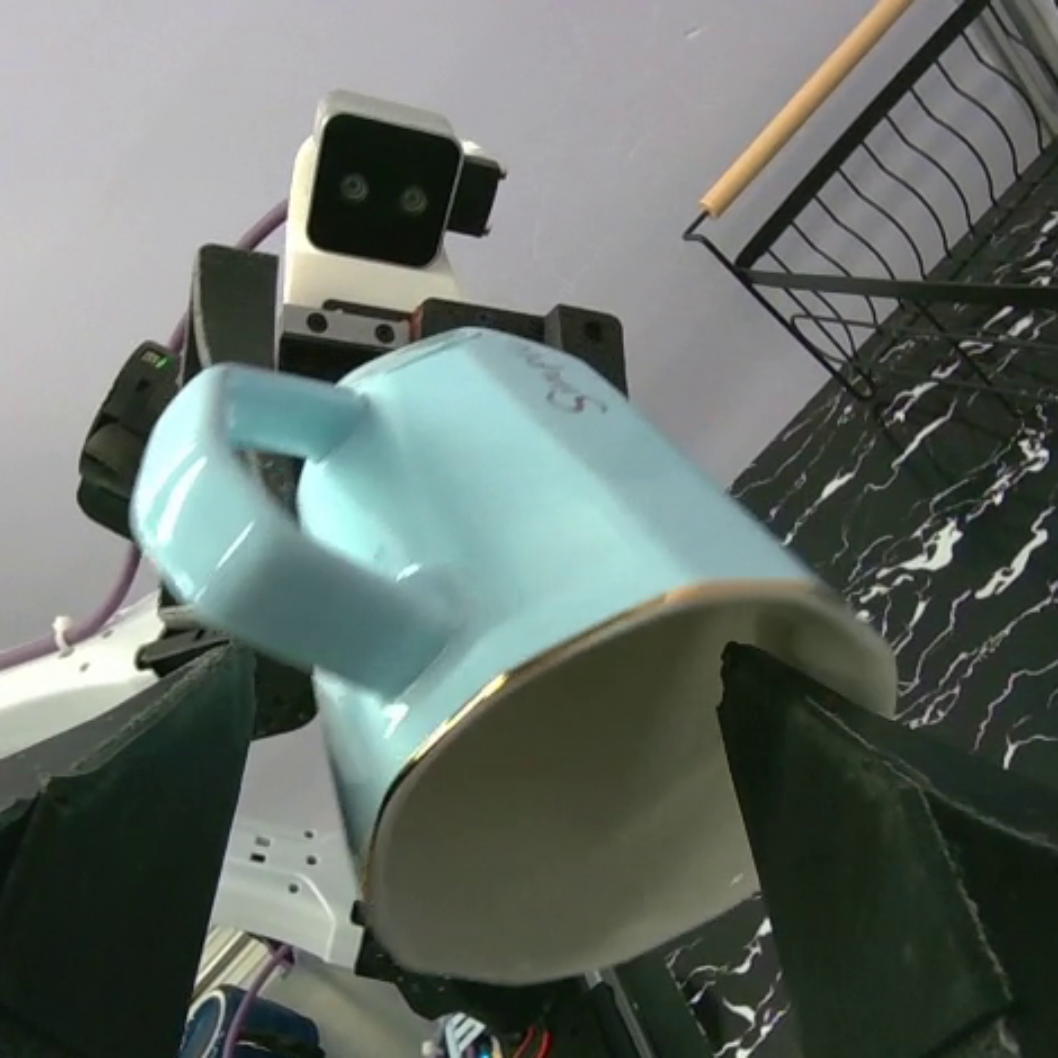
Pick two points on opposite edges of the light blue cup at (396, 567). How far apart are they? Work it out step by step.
Actual span ≈ 11.6 cm
Opposite edges: (199, 377), (741, 898)
Span in pixels = √((741 − 199)² + (898 − 377)²) = 752 px
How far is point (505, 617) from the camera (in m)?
0.107
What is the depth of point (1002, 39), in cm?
70.0
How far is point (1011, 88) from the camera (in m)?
0.719
